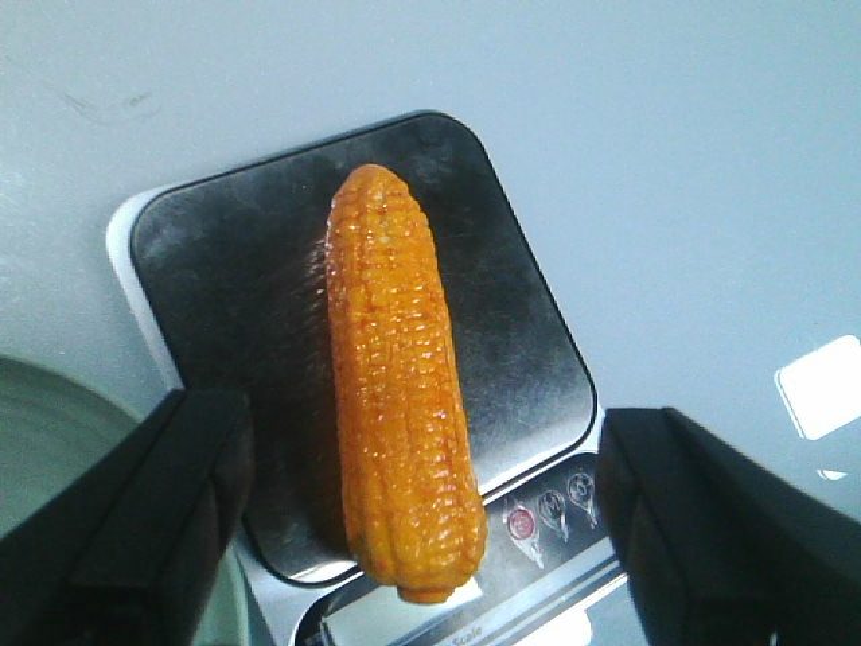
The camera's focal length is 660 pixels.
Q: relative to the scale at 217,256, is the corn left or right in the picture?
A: Right
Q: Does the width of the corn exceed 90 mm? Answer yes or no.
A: No
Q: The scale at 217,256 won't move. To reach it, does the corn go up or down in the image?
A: Up
